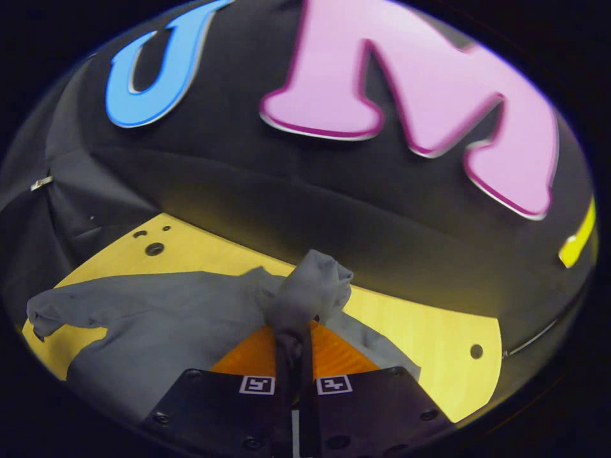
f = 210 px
Estimate the distance that separates the spot at pixel [201, 126] and the spot at pixel [170, 346]. Report lengths in mm. A rough figure will do. 389 mm
Which one is more distant from the lens: the spot at pixel [342, 222] or the spot at pixel [322, 343]? the spot at pixel [342, 222]
Which is farther from the spot the photo was taken from, the spot at pixel [201, 248] or the spot at pixel [201, 126]? the spot at pixel [201, 248]
distance from the spot at pixel [440, 191] to the spot at pixel [438, 311] (mm)? A rough figure will do. 371 mm
What is the depth value of the spot at pixel [440, 191] (mm)? A rough figure will do. 199 mm
